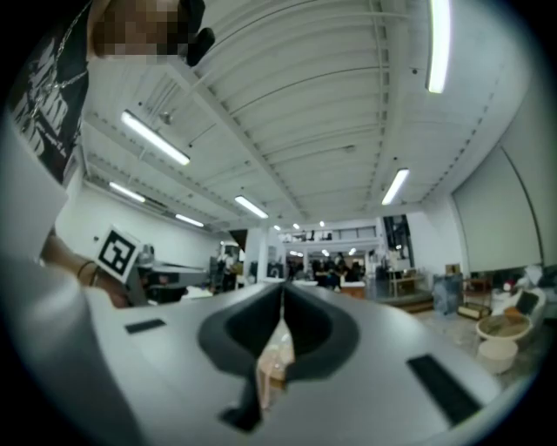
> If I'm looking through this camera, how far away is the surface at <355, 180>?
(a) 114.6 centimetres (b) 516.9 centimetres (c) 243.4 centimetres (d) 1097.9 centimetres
c
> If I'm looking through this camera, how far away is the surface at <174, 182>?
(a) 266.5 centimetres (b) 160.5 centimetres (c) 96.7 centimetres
a
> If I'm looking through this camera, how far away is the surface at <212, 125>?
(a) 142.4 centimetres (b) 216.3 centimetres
a
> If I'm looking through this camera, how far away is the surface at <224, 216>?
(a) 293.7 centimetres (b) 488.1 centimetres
b
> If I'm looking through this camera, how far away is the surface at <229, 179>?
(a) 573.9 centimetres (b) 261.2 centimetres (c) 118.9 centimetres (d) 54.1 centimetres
b
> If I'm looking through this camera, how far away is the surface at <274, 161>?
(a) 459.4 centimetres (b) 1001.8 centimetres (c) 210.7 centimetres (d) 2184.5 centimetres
c
